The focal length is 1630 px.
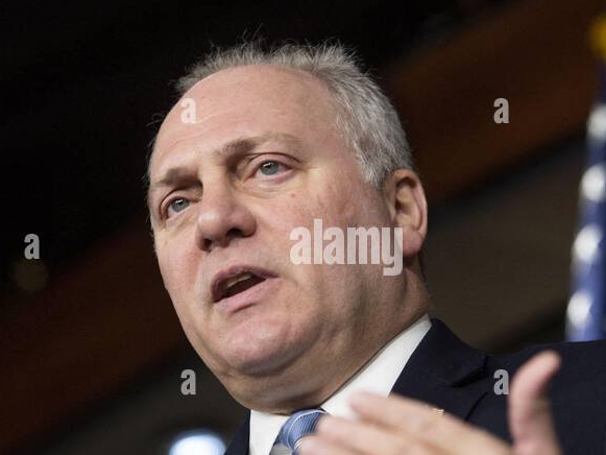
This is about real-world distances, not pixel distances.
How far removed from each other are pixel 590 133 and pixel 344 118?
2.05 m

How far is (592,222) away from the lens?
3480 mm

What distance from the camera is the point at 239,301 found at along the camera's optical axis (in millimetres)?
1827

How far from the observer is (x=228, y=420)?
555 centimetres

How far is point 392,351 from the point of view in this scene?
1.88 metres

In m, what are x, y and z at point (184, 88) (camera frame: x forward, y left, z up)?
(2.30, 0.17, 0.20)

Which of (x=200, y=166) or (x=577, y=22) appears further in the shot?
(x=577, y=22)

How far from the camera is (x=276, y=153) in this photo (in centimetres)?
200

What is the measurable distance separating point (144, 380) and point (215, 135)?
11.1ft

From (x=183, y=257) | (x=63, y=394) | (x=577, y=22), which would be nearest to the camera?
(x=183, y=257)

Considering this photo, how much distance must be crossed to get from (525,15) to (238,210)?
284 centimetres

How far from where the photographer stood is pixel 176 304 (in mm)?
1954

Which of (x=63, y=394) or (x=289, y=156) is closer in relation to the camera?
(x=289, y=156)

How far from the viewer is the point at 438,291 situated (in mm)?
5049

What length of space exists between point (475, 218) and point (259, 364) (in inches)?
116

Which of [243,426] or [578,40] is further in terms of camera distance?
[578,40]

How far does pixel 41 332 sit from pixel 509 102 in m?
1.97

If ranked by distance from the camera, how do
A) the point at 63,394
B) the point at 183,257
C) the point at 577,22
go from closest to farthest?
the point at 183,257 → the point at 577,22 → the point at 63,394

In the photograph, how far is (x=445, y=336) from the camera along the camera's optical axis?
6.17 feet

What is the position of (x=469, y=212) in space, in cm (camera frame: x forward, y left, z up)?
(468, -48, 4)

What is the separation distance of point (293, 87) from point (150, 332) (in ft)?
10.6

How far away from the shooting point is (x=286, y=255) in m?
1.87

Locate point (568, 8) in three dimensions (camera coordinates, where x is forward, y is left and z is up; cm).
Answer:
(448, -73, 60)
